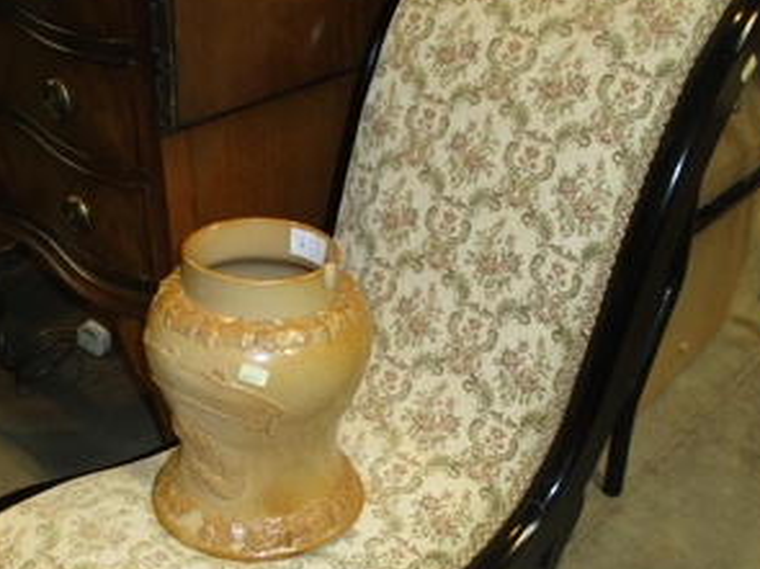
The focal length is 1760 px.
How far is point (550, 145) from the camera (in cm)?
152.9
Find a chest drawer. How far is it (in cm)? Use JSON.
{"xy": [29, 184], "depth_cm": 179.4}
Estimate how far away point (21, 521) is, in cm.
150.7
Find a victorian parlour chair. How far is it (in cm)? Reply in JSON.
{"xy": [452, 392], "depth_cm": 161.3}
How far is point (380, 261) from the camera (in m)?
1.659
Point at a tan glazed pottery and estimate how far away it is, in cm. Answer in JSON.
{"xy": [258, 390], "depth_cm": 135.9}
